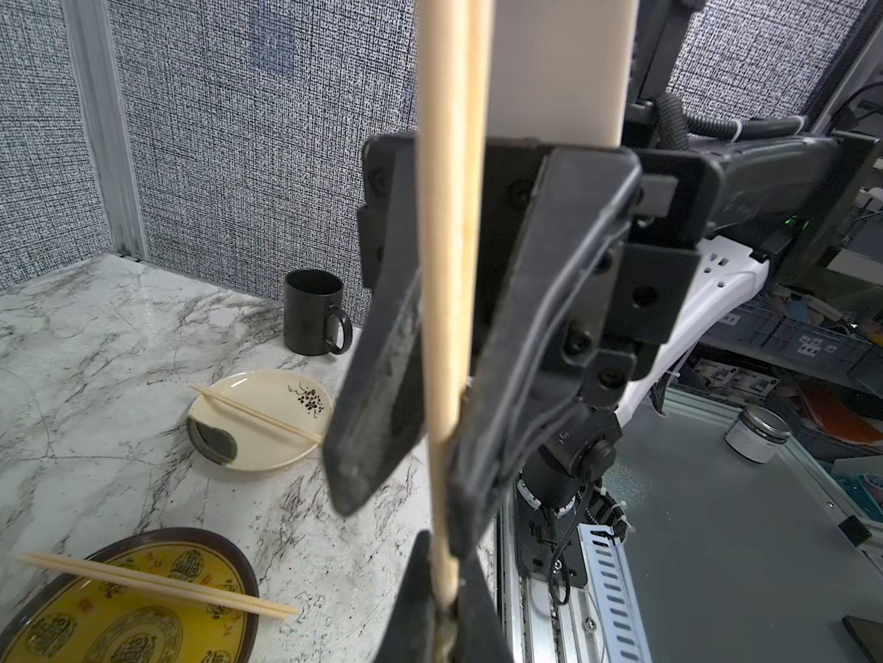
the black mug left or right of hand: left
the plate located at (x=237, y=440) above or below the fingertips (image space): above
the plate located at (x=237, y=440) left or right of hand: left
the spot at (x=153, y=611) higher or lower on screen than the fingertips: lower
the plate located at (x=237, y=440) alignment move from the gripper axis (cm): left 21 / down 18
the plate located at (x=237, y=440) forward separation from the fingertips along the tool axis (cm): 24
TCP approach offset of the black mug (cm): 40
